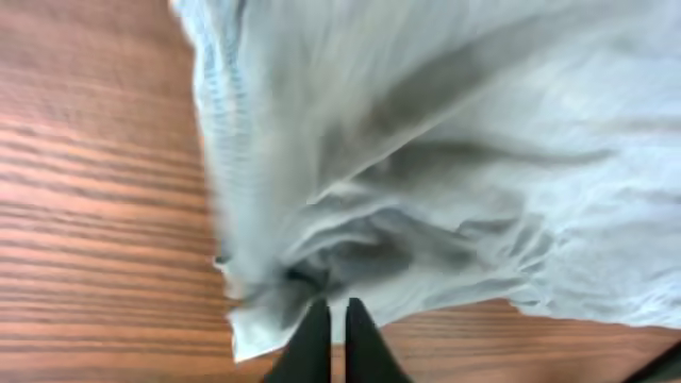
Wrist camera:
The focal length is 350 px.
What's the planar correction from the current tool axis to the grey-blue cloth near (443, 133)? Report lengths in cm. right by 4.2 and up by 3.2
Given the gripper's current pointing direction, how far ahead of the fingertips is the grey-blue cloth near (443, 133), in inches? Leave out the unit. 2.6
